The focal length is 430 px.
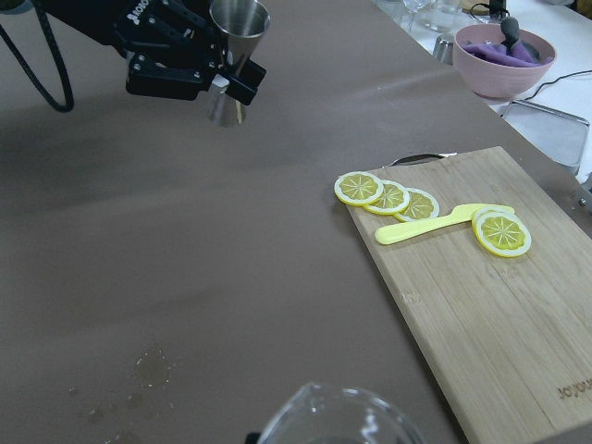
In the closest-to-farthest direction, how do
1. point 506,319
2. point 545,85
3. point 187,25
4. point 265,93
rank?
1. point 187,25
2. point 506,319
3. point 265,93
4. point 545,85

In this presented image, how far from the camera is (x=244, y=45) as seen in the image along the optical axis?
382mm

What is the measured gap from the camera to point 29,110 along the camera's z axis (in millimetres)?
641

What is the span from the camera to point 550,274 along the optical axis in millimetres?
436

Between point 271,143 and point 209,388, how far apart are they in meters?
0.345

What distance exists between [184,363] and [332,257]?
0.185 meters

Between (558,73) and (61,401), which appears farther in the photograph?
(558,73)

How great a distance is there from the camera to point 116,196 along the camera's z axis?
52.1cm

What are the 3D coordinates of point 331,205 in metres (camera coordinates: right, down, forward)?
(0.042, -0.018, 0.520)

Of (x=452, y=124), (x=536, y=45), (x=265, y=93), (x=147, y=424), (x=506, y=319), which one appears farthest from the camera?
(x=536, y=45)

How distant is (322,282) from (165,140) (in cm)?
31.7

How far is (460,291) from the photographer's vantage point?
419 mm

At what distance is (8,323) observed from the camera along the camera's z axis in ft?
1.324

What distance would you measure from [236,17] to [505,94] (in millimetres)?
653

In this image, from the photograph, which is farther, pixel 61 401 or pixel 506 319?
pixel 506 319

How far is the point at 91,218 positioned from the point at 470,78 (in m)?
0.721

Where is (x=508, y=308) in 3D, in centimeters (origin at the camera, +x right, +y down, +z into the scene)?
(20.1, 8.4, 40.8)

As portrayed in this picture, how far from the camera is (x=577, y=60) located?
1011mm

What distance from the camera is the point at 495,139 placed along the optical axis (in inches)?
24.27

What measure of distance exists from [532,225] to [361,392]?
277 mm

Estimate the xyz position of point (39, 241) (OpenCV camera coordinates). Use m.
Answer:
(-0.285, 0.023, 0.471)

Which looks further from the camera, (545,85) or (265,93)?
(545,85)

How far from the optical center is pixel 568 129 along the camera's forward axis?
0.756 metres
